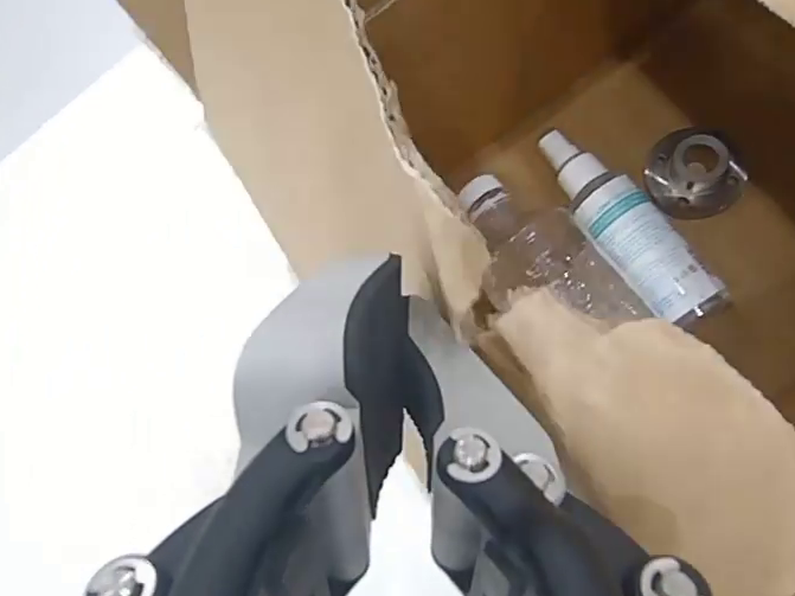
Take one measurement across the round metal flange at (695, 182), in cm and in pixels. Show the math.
True size ≈ 5.5 cm
Opposite edges: (665, 137), (717, 215)
Apparent size = √((717 − 665)² + (215 − 137)²) = 94 px
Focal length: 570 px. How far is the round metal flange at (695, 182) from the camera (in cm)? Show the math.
Distance = focal length × true size / apparent size = 570 × 5.5 / 94 = 33.4 cm
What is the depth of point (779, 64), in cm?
33.6
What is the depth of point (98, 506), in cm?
38.9
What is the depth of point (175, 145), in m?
0.451
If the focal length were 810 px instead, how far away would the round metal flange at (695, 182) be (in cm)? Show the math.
Distance = focal length × true size / apparent size = 810 × 5.5 / 94 = 47.4 cm
